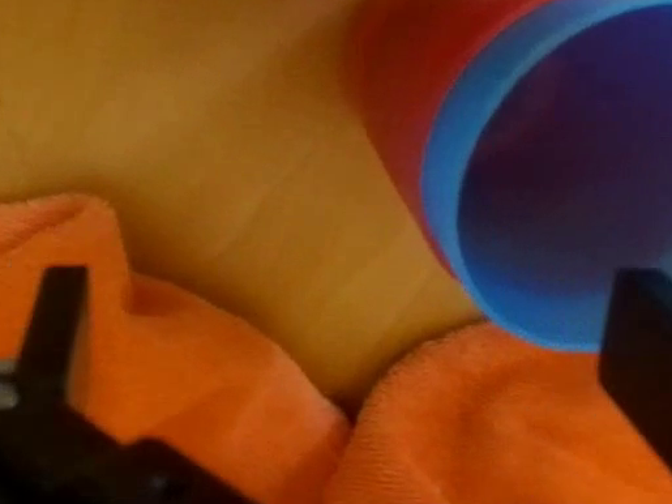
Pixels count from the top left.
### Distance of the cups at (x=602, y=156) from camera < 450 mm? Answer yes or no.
yes

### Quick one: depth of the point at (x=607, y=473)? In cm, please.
31.0 cm

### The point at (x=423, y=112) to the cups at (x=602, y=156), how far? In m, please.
0.071 m

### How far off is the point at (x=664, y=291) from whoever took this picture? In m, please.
0.155 m

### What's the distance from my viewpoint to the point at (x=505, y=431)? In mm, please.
316 mm

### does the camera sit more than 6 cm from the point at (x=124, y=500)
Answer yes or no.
yes

